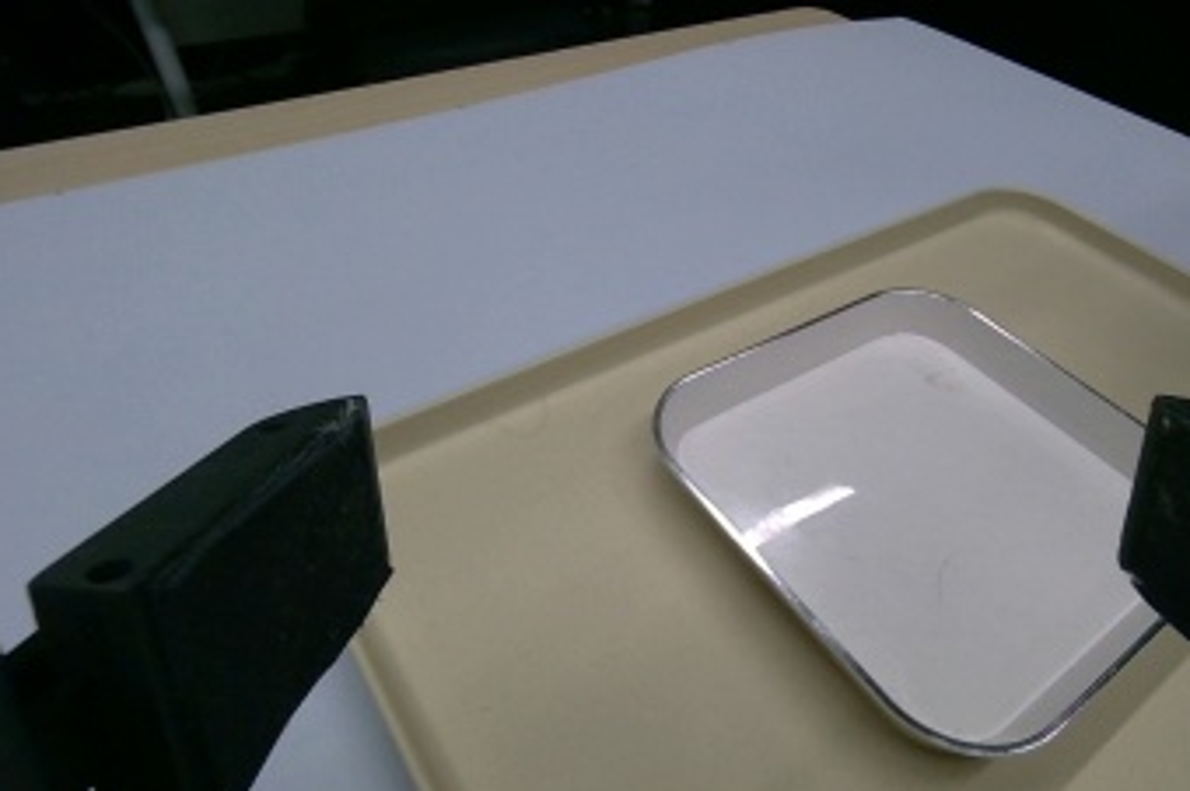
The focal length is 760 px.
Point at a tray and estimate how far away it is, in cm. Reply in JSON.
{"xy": [897, 456], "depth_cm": 27.3}
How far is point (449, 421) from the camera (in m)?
0.257
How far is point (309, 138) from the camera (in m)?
0.412
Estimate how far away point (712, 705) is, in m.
0.202
